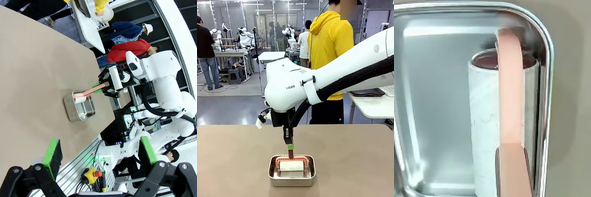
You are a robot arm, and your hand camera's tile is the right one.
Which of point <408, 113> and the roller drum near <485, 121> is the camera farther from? Point <408, 113>
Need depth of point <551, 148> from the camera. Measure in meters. 0.27 m
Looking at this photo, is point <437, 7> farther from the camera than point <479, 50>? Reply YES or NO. NO
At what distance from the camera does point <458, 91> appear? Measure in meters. 0.25 m
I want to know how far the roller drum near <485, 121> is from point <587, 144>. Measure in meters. 0.10 m
